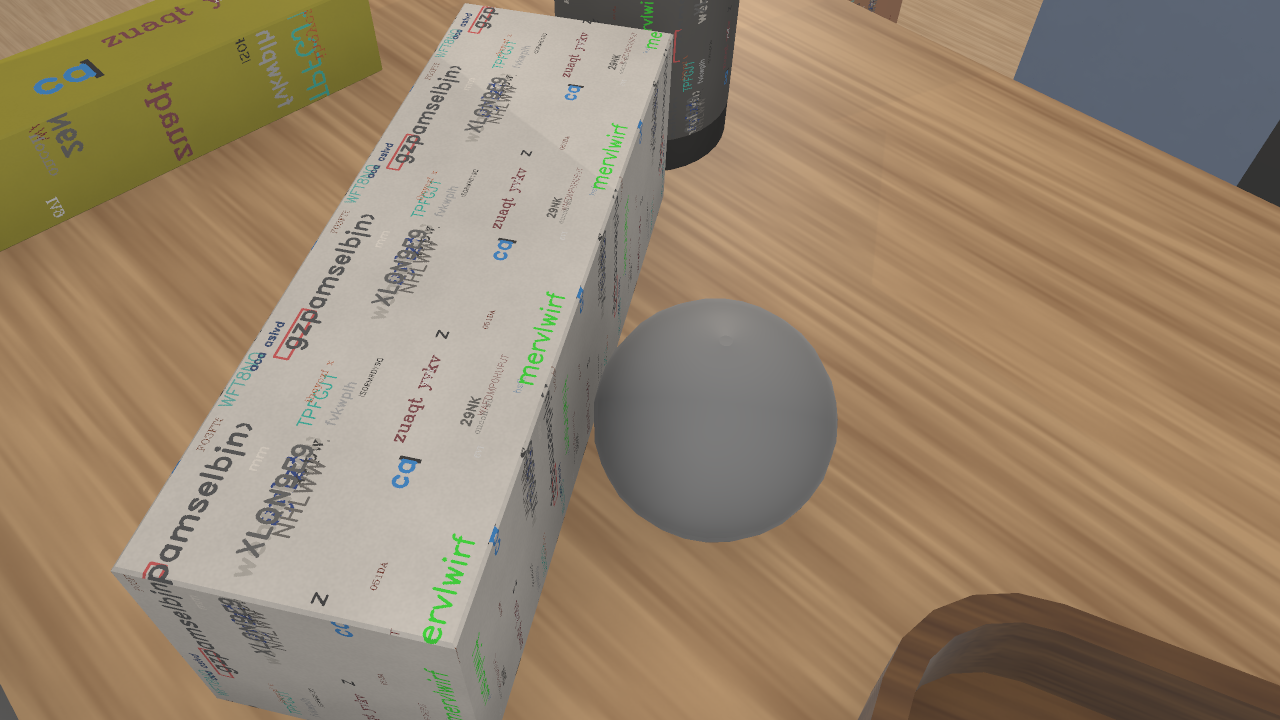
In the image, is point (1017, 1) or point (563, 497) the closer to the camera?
point (563, 497)

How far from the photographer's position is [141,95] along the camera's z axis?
351 millimetres

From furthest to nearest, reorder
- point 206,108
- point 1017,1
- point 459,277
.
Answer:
point 1017,1
point 206,108
point 459,277

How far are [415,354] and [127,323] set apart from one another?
0.154m

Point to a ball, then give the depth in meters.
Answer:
[715,420], 0.235 meters

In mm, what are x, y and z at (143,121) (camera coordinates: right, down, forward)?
(-182, -88, 357)

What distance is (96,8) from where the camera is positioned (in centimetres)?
179.0

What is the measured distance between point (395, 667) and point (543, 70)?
0.187 m

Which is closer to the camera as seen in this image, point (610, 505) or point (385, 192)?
point (385, 192)

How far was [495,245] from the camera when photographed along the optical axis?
256 millimetres

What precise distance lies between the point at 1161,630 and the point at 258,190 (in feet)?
1.108

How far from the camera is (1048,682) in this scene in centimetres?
25.0

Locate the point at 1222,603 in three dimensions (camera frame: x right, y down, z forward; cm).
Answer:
(16.4, 6.9, 27.4)

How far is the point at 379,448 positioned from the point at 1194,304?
291mm

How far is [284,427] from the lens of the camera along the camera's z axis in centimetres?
21.7

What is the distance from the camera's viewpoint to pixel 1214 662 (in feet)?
0.747

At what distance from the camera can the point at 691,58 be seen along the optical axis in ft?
1.148

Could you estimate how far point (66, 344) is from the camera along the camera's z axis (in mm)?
322
